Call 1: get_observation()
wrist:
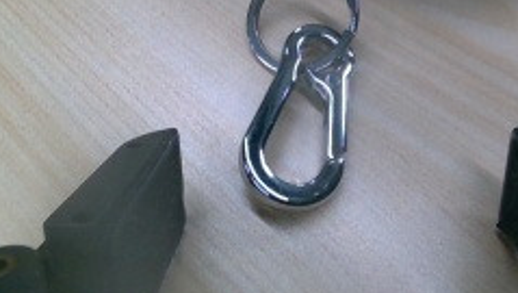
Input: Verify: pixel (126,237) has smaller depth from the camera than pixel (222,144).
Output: yep
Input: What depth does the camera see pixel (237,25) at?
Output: 0.130m
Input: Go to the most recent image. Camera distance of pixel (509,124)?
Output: 0.111m
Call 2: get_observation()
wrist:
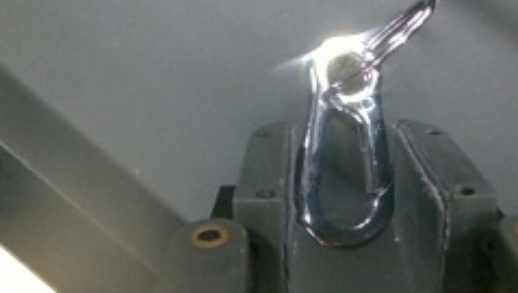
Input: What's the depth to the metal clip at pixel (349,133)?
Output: 0.100m
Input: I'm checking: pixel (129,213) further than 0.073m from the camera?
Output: yep
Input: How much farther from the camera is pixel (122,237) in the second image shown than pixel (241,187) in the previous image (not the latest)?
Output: 0.022m
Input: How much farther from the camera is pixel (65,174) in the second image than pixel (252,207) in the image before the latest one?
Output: 0.025m
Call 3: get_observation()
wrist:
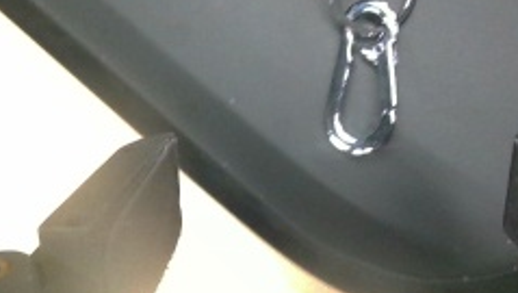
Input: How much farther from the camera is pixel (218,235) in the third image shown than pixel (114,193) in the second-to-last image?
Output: 0.034m
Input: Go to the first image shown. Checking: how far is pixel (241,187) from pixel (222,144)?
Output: 0.012m
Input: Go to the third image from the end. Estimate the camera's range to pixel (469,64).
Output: 0.119m
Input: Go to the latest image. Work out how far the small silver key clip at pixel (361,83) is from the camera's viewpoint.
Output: 0.153m
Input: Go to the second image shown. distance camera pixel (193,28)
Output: 0.124m
